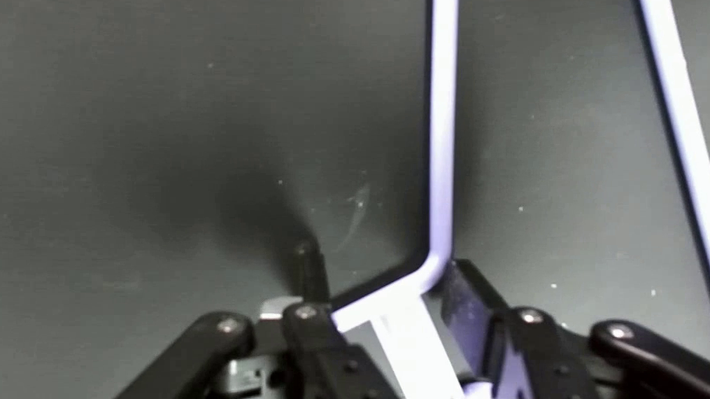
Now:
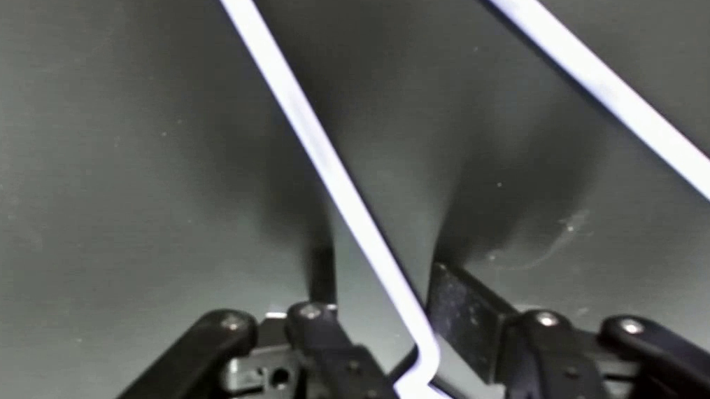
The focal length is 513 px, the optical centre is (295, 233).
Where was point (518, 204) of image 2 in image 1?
[304, 195]
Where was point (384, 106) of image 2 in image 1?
[145, 138]
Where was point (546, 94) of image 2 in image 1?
[288, 89]
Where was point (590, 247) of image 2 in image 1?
[383, 216]
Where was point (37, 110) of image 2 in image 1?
out of view
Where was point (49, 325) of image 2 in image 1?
out of view
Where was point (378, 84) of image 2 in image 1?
[132, 120]
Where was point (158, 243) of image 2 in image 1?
out of view
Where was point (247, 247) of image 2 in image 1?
[62, 309]
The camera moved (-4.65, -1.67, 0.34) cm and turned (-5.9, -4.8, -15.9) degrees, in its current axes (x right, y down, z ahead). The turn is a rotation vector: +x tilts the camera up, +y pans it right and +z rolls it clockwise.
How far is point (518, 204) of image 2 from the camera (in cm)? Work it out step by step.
Match in image 1: (304, 195)
Lens distortion: small
Without the rotation = (304, 195) rotated by (5.9, 4.8, 15.9) degrees = (365, 152)
Parallax in x = 365 - 518 = -153 px
Pixels from centre = 365 - 295 = 70 px
Depth = (focal length · move right - pixels from centre · move ahead) / parallax = (513 · (-4.65) - 70 · 0.34) / (-153) = (-2385.45 - 23.8) / (-153) = -2409.25 / (-153) = 15.7 cm
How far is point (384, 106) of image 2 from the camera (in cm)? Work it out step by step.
Match in image 1: (145, 138)
Lens distortion: small
Without the rotation = (145, 138) rotated by (5.9, 4.8, 15.9) degrees = (226, 53)
Parallax in x = 226 - 384 = -158 px
Pixels from centre = 226 - 295 = -69 px
Depth = (focal length · move right - pixels from centre · move ahead) / parallax = (513 · (-4.65) - (-69) · 0.34) / (-158) = (-2385.45 - (-23.46)) / (-158) = -2361.99 / (-158) = 14.9 cm
